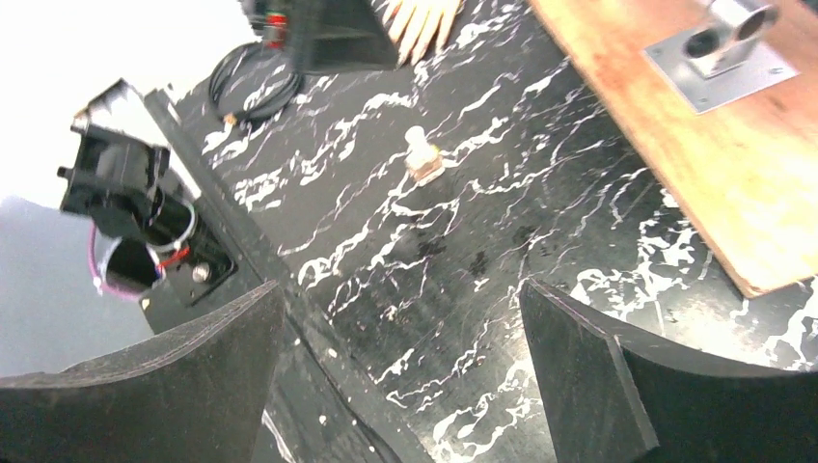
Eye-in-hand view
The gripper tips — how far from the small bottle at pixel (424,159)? About 30.9 cm.
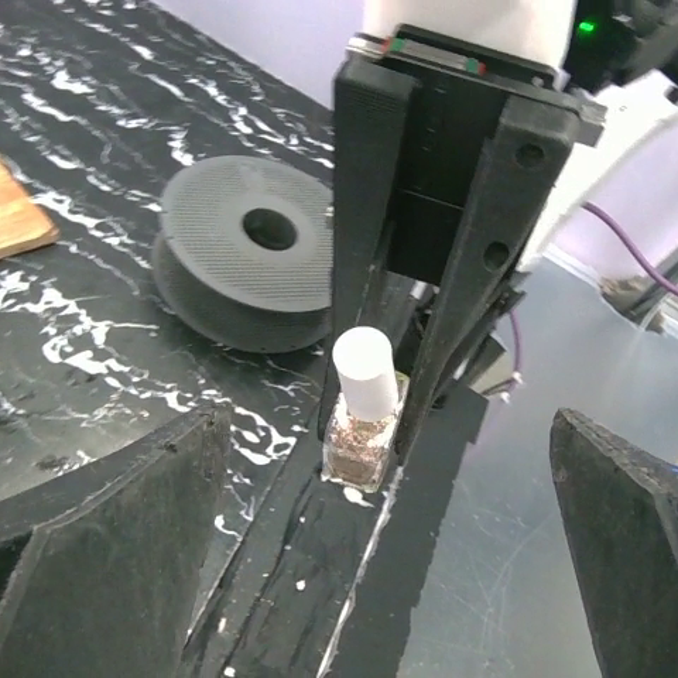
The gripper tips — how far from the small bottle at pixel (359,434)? About 3.8 cm.
